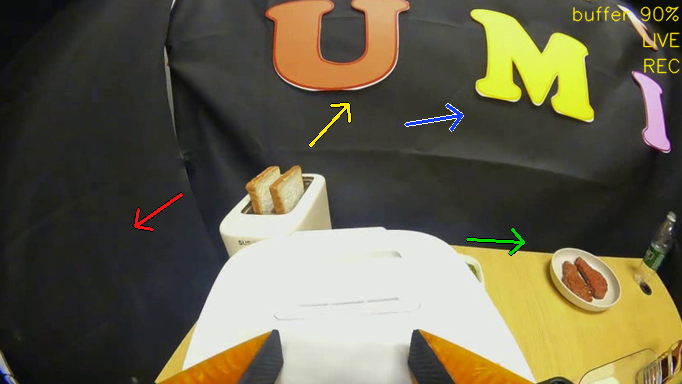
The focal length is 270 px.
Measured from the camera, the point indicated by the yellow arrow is 52.7 cm away.
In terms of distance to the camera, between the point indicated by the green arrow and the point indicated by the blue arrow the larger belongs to the point indicated by the green arrow.
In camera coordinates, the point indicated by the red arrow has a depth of 48.2 cm.
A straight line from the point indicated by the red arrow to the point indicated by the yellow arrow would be 56.8 cm long.
